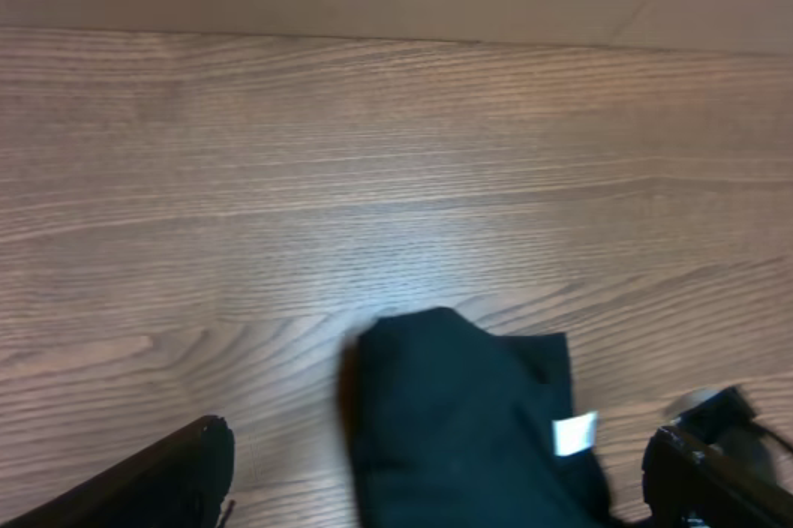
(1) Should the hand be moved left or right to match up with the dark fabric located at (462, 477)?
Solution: Right
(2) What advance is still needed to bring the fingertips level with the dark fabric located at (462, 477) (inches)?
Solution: 6.4 inches
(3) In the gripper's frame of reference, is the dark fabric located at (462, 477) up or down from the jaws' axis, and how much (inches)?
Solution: Down by 7.8 inches
